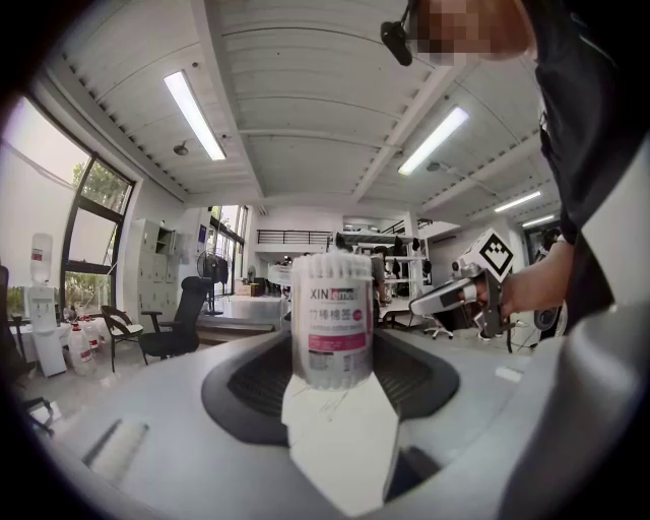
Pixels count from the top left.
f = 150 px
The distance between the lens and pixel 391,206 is 3.314 m.
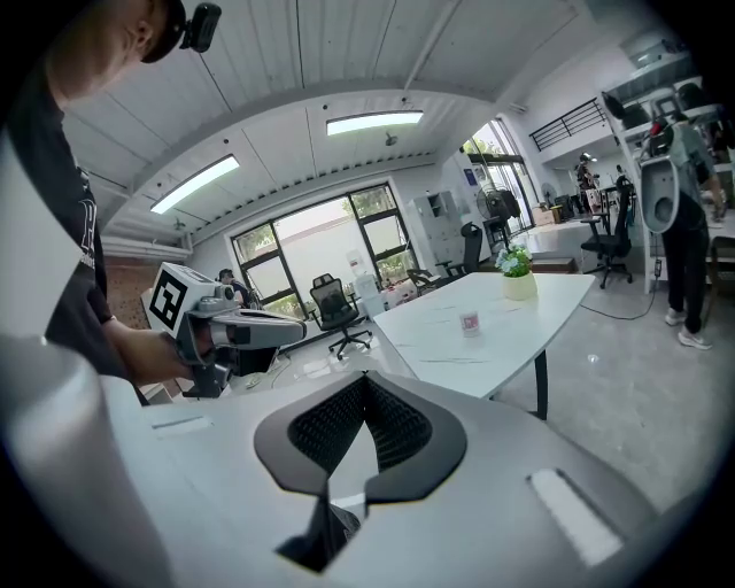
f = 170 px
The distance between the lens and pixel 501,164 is 4.111 m.
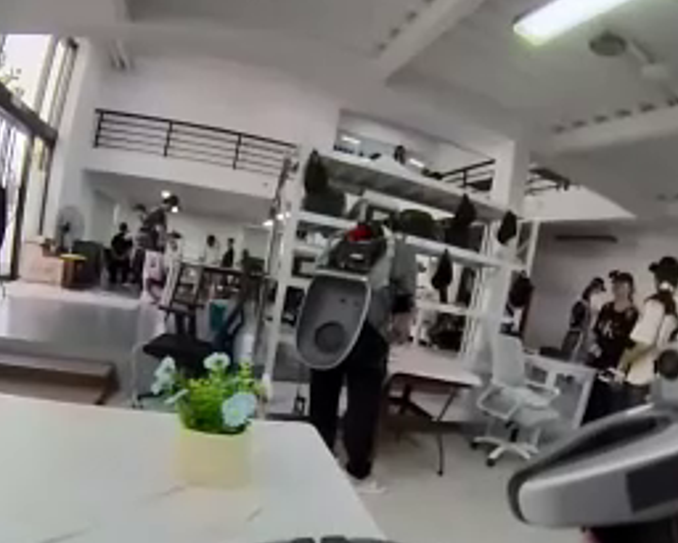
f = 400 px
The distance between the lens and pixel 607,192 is 4.189 m.
